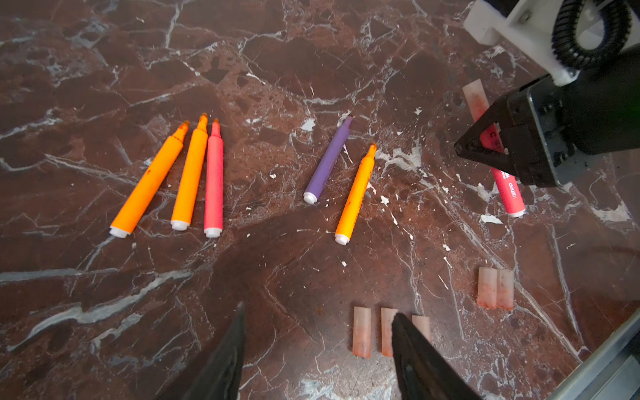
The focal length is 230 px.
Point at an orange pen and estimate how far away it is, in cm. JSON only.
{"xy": [132, 211], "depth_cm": 19.8}
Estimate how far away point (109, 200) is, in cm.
21.0
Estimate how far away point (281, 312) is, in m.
0.200
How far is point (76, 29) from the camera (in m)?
0.272
